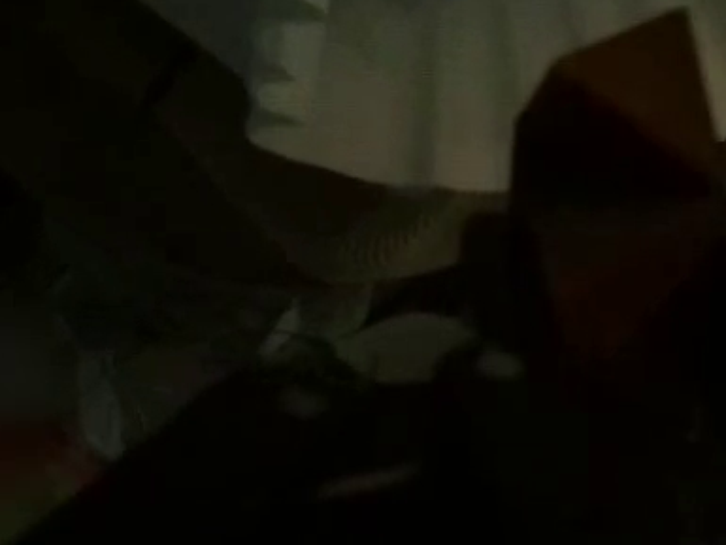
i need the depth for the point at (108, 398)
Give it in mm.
About 694 mm.

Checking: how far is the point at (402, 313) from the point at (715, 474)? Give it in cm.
About 54.6 cm.

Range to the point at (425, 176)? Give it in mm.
About 287 mm.

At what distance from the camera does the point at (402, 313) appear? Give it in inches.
About 27.3 in.

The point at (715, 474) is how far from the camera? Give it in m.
About 0.148 m.

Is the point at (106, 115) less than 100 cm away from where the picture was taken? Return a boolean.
True

